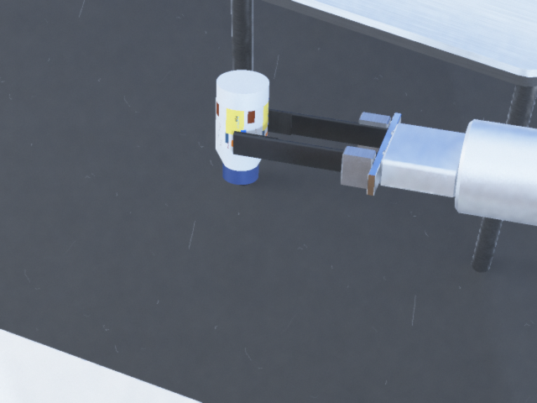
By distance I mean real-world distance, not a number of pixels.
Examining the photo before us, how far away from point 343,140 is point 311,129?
2.8 cm

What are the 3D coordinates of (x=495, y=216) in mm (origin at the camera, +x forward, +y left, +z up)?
(1086, -177, -11)

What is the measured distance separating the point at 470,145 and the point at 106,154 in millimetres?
1150

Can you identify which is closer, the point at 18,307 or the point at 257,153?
the point at 257,153

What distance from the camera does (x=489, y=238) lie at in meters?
1.956

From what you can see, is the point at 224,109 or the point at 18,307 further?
the point at 18,307

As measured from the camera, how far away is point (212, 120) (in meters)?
2.184

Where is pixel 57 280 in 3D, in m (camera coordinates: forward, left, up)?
(2.020, 0.306, -0.114)

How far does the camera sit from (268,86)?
111.5 cm

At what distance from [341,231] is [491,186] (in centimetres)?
101.0

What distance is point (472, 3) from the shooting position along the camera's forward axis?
5.615 feet

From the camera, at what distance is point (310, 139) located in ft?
7.103

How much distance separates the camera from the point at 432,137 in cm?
111.7

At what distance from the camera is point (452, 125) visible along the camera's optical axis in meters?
2.183

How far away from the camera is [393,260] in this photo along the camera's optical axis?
2.044m

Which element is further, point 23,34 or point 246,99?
point 23,34

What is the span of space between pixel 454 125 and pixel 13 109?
0.693m

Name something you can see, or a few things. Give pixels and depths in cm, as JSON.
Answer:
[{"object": "bottle", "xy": [240, 116], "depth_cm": 111.2}]
